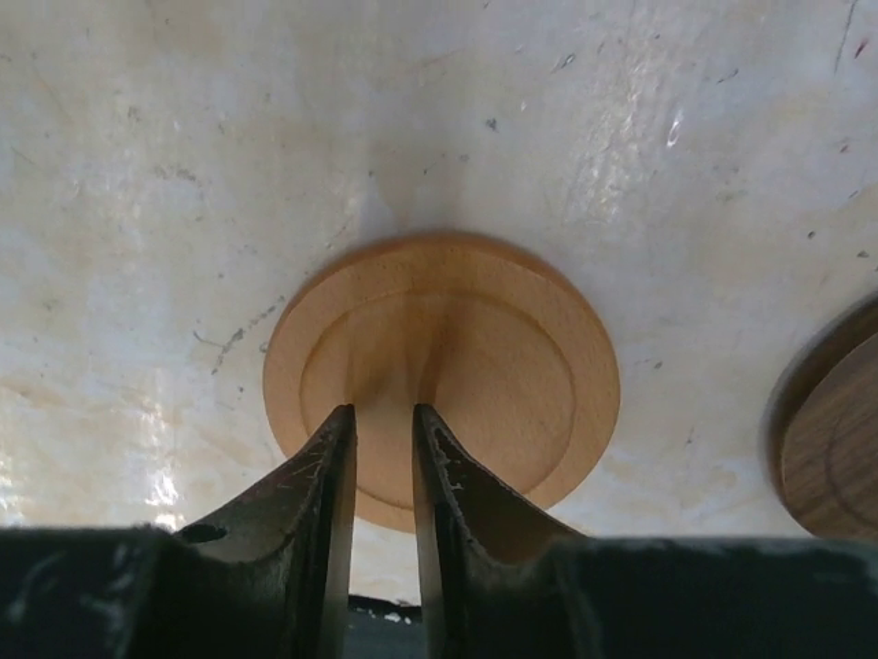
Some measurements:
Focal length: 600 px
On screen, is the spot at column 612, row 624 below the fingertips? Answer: yes
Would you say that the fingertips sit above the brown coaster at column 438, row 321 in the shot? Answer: no
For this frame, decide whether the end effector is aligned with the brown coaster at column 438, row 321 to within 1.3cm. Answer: no
